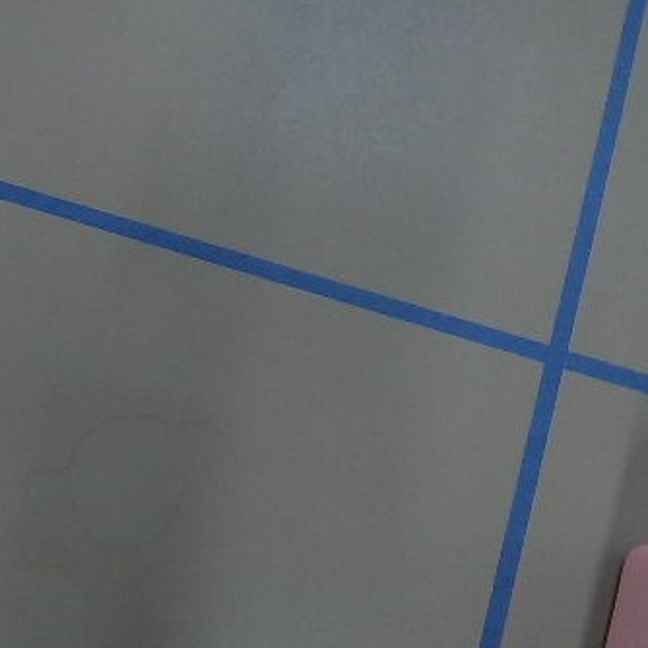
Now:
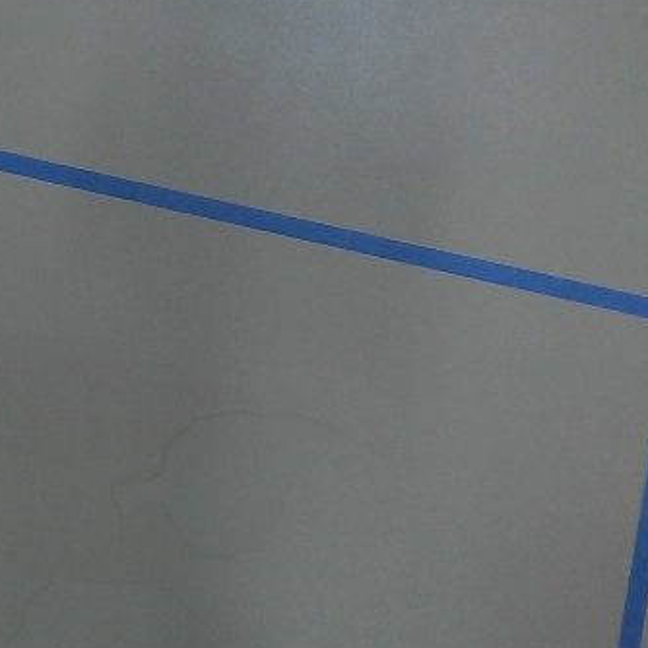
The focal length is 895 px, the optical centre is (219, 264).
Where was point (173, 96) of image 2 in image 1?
[112, 130]
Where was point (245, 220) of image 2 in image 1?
[167, 244]
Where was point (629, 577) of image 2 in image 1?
[491, 593]
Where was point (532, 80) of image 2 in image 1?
[433, 139]
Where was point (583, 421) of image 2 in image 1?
[458, 447]
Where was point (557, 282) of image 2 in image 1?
[443, 319]
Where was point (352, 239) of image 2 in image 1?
[261, 268]
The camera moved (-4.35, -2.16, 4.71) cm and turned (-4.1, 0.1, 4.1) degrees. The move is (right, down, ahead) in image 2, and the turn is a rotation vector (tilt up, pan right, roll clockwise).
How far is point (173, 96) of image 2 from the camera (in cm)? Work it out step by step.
Match in image 1: (112, 130)
Lens distortion: small
With the camera's turn undone = (112, 130) rotated by (4.1, -0.1, -4.1) degrees = (97, 72)
Shift in x = 97 - 173 = -76 px
Pixels from centre = 97 - 219 = -122 px
Depth = (focal length * move right - pixels from centre * move ahead) / shift = (895 * (-4.35) - (-122) * 4.71) / (-76) = (-3893.25 - (-574.62)) / (-76) = -3318.63 / (-76) = 43.7 cm
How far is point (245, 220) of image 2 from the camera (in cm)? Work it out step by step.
Match in image 1: (167, 244)
Lens distortion: small
With the camera's turn undone = (167, 244) rotated by (4.1, -0.1, -4.1) degrees = (162, 184)
Shift in x = 162 - 245 = -83 px
Pixels from centre = 162 - 219 = -57 px
Depth = (focal length * move right - pixels from centre * move ahead) / shift = (895 * (-4.35) - (-57) * 4.71) / (-83) = (-3893.25 - (-268.47)) / (-83) = -3624.78 / (-83) = 43.7 cm
